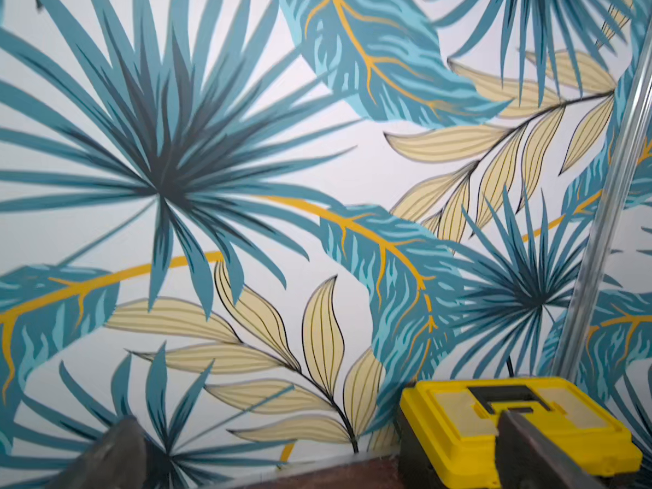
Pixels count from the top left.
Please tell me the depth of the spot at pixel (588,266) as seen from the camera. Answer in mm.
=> 858mm
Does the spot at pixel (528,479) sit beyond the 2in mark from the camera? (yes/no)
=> yes
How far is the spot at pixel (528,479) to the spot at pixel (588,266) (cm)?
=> 95.6cm
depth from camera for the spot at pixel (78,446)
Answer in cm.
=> 55.2cm
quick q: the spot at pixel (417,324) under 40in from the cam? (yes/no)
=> yes
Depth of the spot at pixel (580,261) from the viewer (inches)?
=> 33.9in
